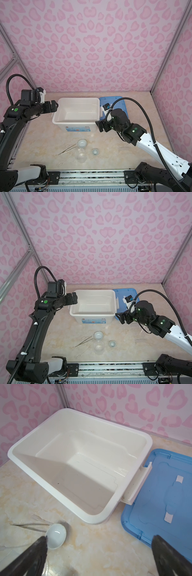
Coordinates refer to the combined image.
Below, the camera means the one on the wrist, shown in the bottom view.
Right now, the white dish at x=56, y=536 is 296 mm from the gripper tips.
